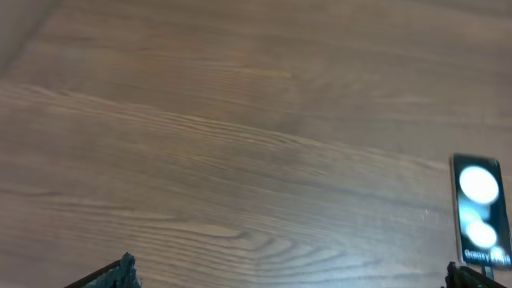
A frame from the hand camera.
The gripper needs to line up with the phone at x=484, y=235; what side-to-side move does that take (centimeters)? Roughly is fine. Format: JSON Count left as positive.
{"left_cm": -26}
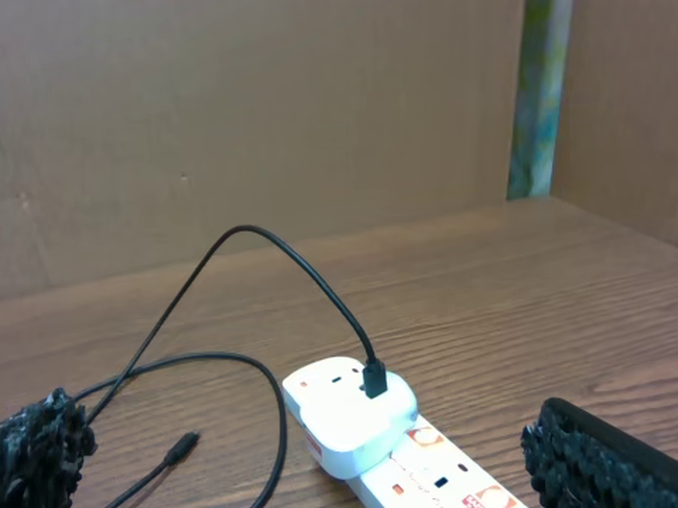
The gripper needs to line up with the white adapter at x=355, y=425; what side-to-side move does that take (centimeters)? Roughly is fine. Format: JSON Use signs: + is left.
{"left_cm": -2}
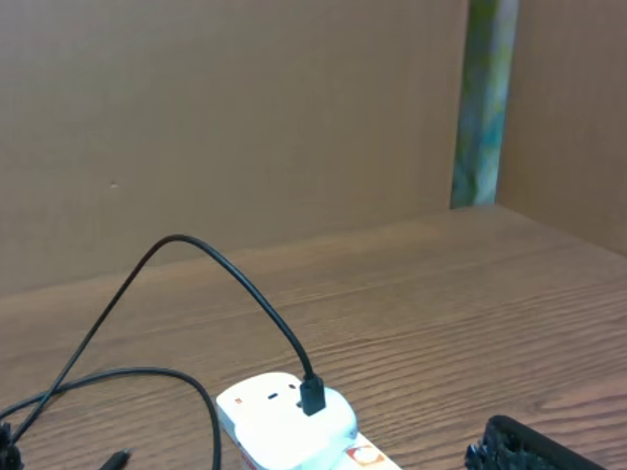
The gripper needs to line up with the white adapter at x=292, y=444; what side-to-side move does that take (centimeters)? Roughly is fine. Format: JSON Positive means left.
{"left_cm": -2}
